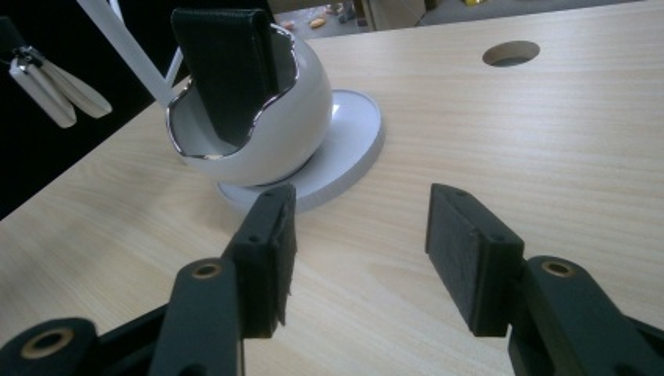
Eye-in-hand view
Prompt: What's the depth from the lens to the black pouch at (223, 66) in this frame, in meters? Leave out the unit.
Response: 0.244

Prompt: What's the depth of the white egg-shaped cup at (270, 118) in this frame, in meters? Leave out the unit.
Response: 0.221

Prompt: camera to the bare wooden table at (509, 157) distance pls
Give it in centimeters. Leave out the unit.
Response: 23.5

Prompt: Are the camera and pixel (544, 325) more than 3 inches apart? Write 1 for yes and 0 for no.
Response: 0

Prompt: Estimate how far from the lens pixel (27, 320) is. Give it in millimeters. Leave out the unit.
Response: 289

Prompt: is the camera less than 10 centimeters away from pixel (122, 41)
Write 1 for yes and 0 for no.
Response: 0

